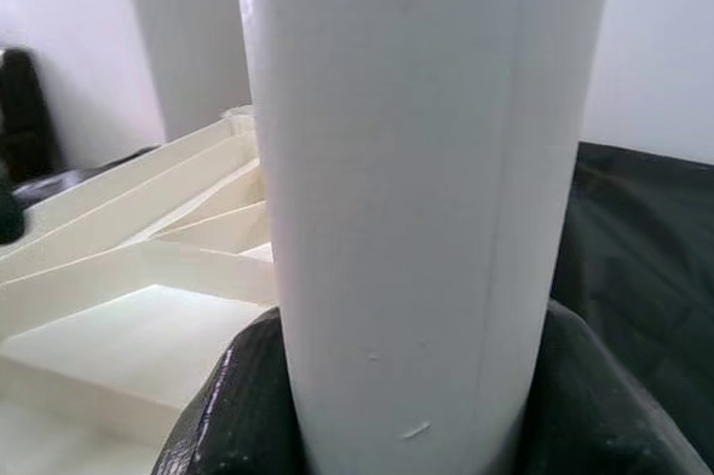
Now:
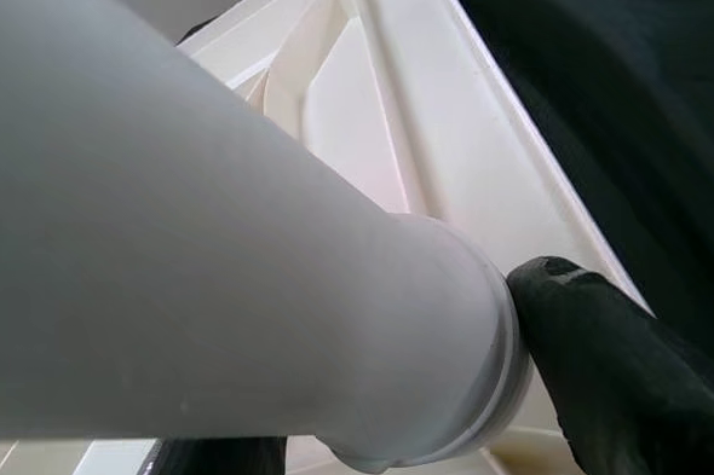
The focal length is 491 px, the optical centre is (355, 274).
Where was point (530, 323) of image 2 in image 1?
on the gripper
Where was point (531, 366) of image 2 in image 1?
on the gripper
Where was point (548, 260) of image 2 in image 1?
on the gripper
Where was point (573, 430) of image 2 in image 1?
on the gripper
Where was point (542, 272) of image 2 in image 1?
on the gripper
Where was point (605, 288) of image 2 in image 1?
on the gripper
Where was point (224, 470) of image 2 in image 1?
on the gripper
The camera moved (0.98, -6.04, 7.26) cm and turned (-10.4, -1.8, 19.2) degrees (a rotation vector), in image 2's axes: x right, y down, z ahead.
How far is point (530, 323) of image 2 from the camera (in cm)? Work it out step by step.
Match in image 1: it moves with the camera, so can't triangulate
Depth ≈ 8.0 cm
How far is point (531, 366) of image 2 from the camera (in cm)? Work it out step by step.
Match in image 1: it moves with the camera, so can't triangulate
Depth ≈ 8.9 cm
